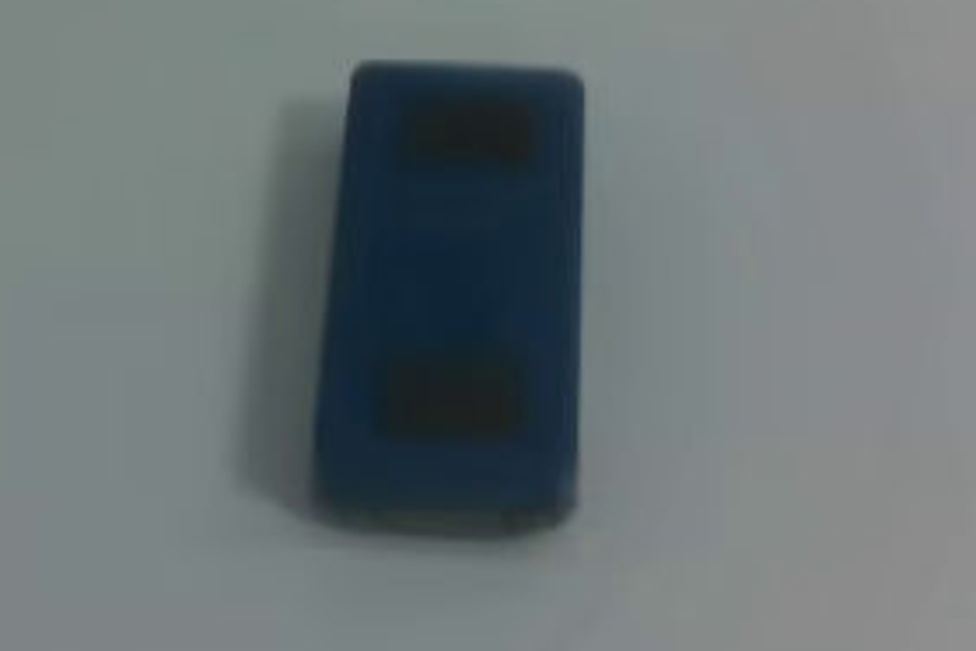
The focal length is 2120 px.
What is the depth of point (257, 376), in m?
0.477
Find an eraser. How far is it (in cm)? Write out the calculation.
Pixel: (453, 292)
Opposite edges: (441, 533), (461, 64)
Span in pixels = sqrt((461 - 441)**2 + (533 - 64)**2) = 469 px
Actual span ~ 10.9 cm
Distance from the camera = focal length * actual span / span in pixels = 2120 * 10.9 / 469 = 49.3 cm
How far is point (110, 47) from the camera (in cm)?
52.7
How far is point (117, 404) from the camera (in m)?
0.475
